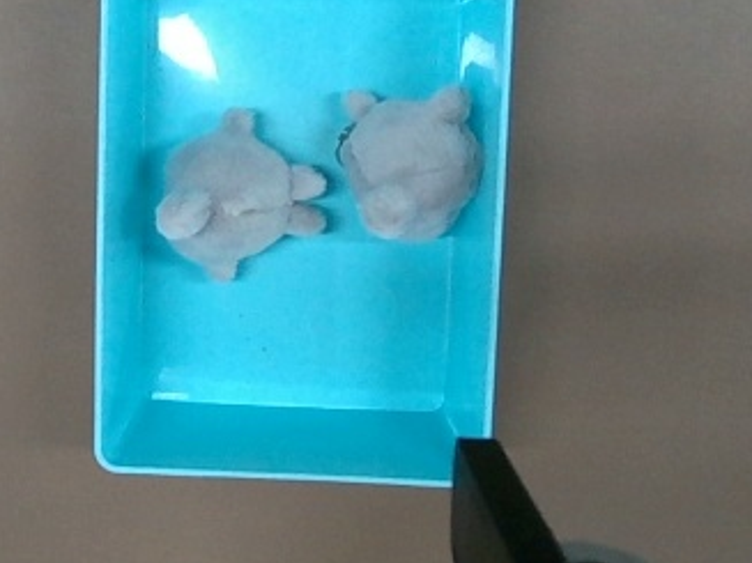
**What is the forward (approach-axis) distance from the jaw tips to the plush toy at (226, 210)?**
0.401 m

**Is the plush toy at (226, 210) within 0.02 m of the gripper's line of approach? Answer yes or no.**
yes

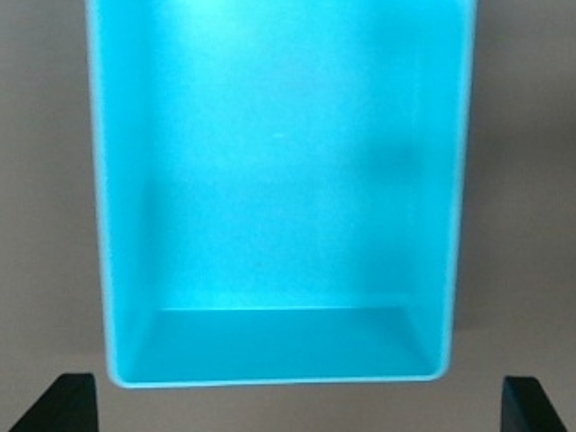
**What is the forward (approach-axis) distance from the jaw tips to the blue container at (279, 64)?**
0.388 m

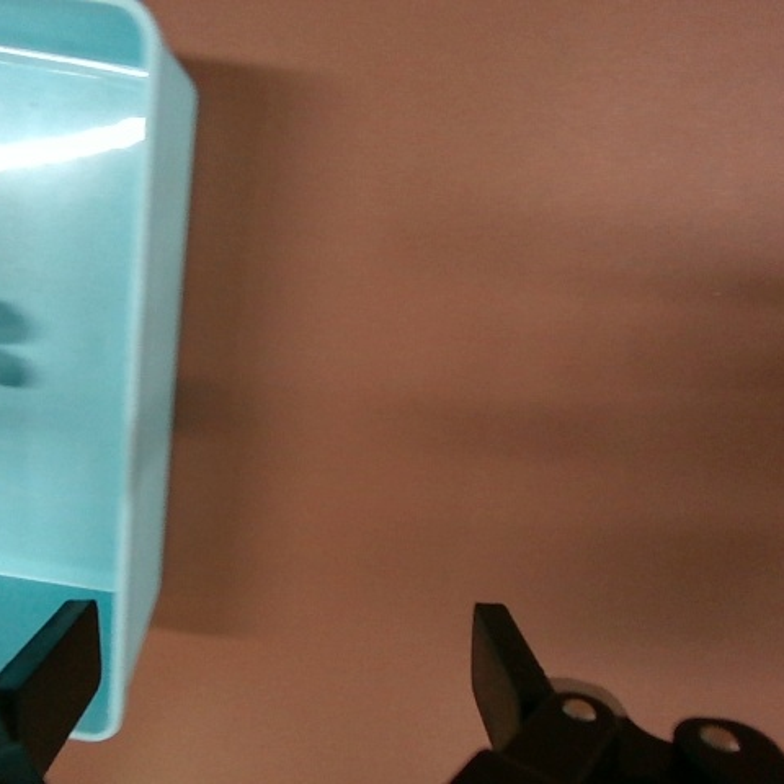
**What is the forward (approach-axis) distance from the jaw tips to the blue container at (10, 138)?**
0.164 m

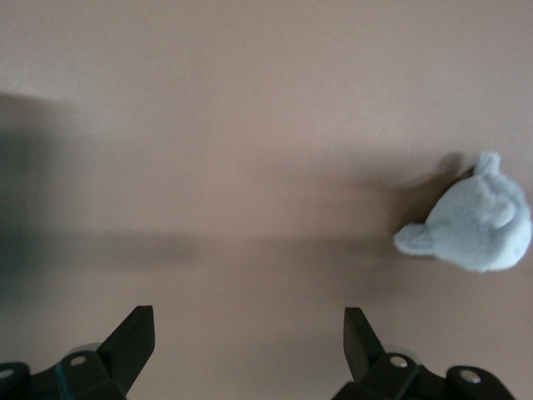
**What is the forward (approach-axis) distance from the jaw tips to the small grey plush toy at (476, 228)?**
0.115 m

